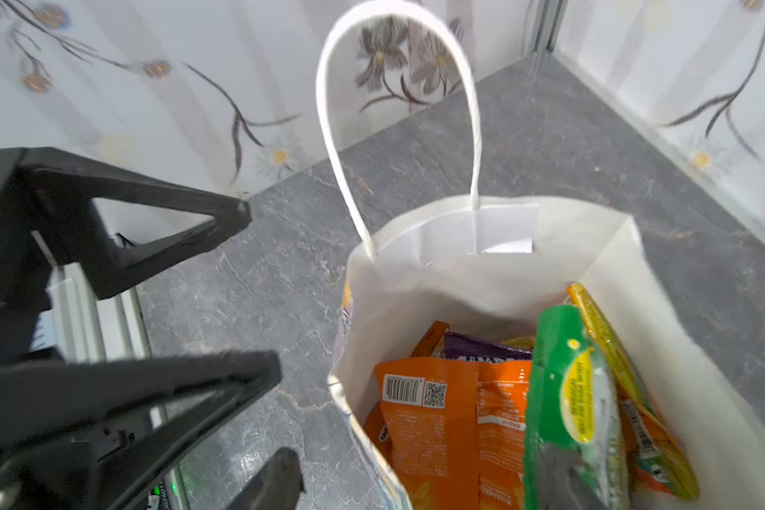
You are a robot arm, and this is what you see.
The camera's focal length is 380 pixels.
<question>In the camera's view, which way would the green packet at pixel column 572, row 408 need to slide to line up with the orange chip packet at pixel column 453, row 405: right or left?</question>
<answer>left</answer>
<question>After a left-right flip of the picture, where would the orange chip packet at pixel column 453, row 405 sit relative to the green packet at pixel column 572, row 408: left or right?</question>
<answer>right</answer>
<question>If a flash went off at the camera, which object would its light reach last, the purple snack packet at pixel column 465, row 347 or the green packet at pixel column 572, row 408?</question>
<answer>the purple snack packet</answer>
